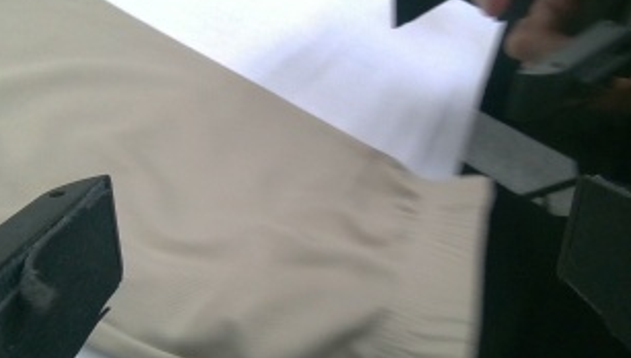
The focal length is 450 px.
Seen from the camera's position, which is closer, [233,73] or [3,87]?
[3,87]

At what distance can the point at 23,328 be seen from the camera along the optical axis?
0.06 meters

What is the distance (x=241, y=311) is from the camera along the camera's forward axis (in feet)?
0.56

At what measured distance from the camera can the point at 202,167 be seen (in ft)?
0.70

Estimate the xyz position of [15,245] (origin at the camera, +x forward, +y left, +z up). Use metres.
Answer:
(0.061, 0.043, -0.010)

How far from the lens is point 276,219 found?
20.9cm

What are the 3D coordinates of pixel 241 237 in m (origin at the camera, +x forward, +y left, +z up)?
(0.195, 0.033, -0.026)

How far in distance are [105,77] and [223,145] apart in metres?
0.07

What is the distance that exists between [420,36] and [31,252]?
1.219 ft

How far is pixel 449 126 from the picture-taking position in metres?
0.31

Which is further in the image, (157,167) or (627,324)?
(157,167)

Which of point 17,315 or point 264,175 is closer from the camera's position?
point 17,315

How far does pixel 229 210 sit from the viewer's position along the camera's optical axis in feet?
0.66

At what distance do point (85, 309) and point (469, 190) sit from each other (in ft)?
0.75

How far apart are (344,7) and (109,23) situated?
0.633ft

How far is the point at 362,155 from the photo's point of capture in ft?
0.85

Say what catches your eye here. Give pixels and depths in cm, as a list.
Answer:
- garment (196, 192): 20.3 cm

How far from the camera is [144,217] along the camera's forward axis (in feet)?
0.61
